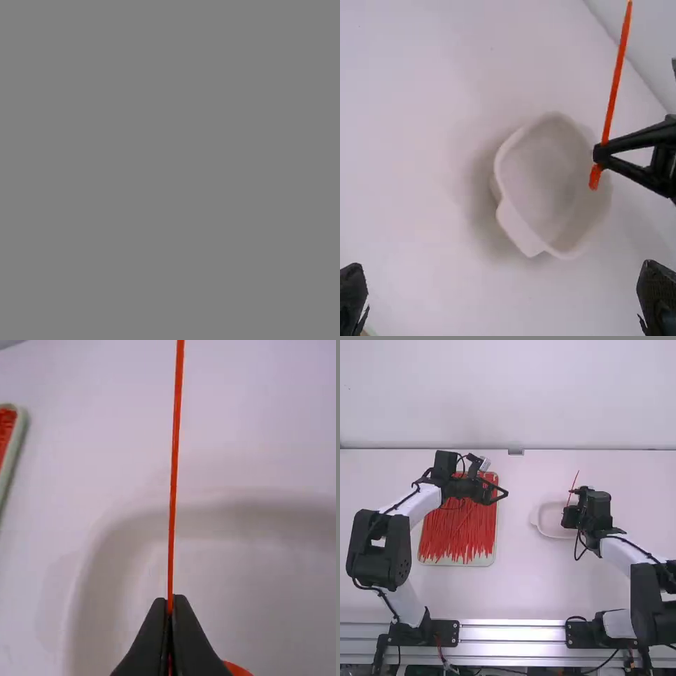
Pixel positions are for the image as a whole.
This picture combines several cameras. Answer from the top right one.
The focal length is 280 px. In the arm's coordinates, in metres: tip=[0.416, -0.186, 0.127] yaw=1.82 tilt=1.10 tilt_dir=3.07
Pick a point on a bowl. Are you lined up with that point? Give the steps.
Bowl: pixel (519, 230)
Spot straight below the gripper: (390, 315)
Gap right in the image ≈ 0.093 m
Gap up in the image ≈ 0.073 m
Image right, in the arm's axes = (cos(yaw), sin(yaw)) = (cos(1.82), sin(1.82)) = (-0.247, 0.969)
Image up, in the arm's axes = (-sin(yaw), cos(yaw)) = (-0.969, -0.247)
Move = gap right * image right + gap up * image up = 0.093 * (-0.247, 0.969) + 0.073 * (-0.969, -0.247) = (-0.094, 0.072) m
Goal = tip + move = (0.416, -0.186) + (-0.094, 0.072) = (0.322, -0.114) m
Length of the move = sqrt((-0.094)^2 + 0.072^2) = 0.118 m
Lined up (within 0.02 m)? 0.118 >= 0.02, so no
